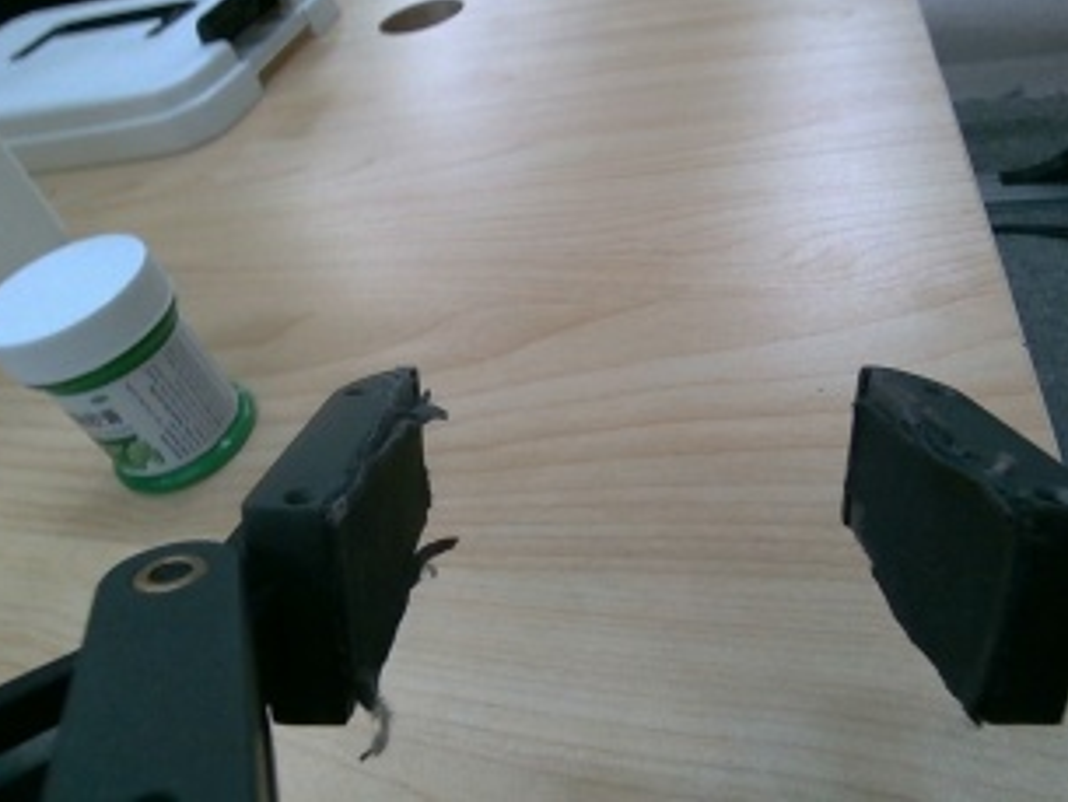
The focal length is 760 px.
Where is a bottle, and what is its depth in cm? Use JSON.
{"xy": [78, 327], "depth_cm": 16.4}
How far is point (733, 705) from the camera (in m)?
0.133
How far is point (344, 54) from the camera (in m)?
0.413
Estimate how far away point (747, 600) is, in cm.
14.5
